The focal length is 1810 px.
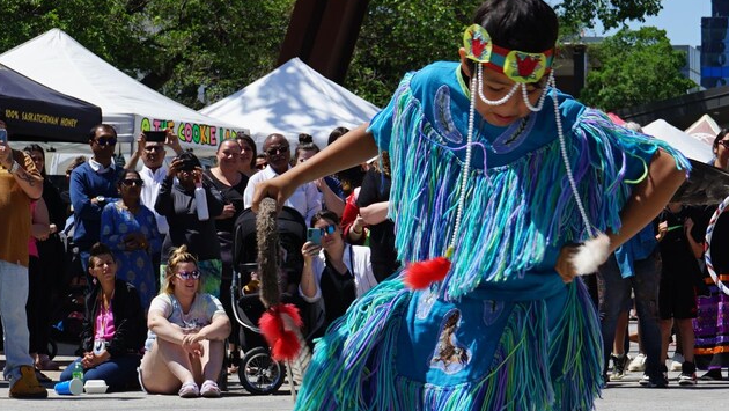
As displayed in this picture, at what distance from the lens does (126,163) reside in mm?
16780

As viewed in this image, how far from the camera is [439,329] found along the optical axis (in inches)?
191

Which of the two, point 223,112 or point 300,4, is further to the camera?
point 300,4

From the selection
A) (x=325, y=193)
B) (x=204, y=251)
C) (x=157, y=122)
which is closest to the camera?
(x=325, y=193)

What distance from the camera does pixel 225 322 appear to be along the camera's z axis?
1325 cm

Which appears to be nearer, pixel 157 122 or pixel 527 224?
pixel 527 224

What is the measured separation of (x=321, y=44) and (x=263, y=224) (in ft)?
63.0

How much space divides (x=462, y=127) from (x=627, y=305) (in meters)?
9.36

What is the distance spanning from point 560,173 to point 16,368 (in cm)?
883

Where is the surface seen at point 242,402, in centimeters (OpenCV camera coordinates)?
(-85, 137, 1260)

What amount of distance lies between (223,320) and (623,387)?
10.8ft

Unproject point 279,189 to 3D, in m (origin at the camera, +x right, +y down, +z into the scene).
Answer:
(-0.24, -0.05, 5.05)

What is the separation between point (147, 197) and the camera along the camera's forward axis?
14.9 metres

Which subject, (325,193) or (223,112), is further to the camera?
(223,112)

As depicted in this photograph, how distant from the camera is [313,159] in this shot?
16.7 ft

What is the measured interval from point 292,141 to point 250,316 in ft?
22.0

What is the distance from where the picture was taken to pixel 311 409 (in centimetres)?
489

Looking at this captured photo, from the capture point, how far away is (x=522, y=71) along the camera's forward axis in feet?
15.8

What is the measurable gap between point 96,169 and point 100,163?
127 mm

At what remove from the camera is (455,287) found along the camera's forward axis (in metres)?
4.82

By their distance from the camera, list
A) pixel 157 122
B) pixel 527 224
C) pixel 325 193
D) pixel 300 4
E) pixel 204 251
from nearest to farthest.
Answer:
pixel 527 224, pixel 325 193, pixel 204 251, pixel 157 122, pixel 300 4

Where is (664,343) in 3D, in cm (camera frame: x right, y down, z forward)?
(241, 111, 1448)

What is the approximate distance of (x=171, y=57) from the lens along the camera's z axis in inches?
1489
